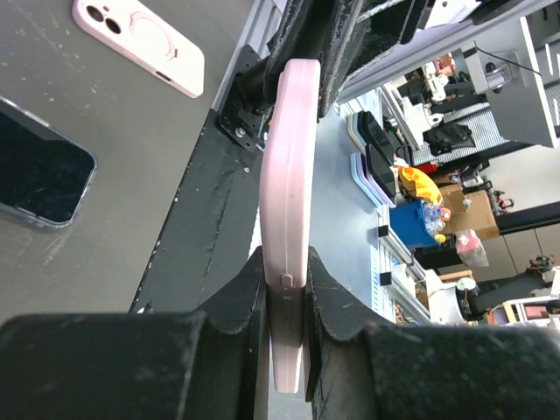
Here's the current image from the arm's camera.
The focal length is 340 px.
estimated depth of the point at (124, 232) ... 300 mm
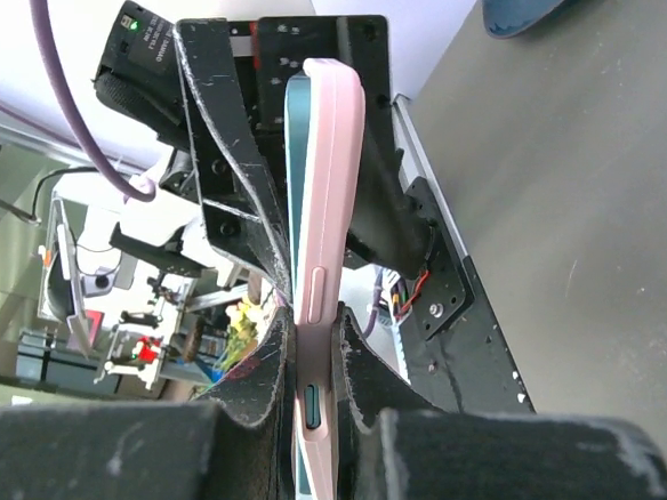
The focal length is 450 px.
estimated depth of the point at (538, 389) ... 303 mm
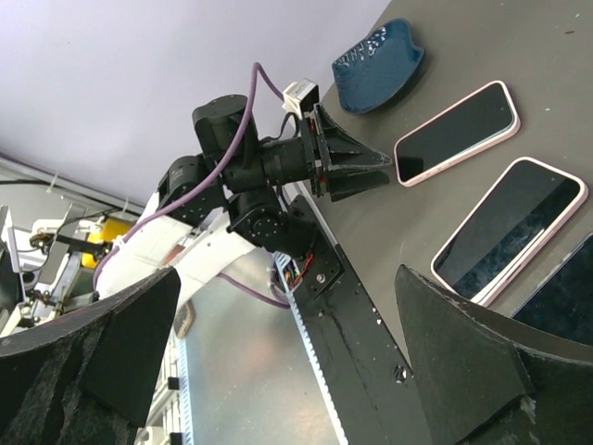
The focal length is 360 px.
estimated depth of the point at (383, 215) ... 497 mm
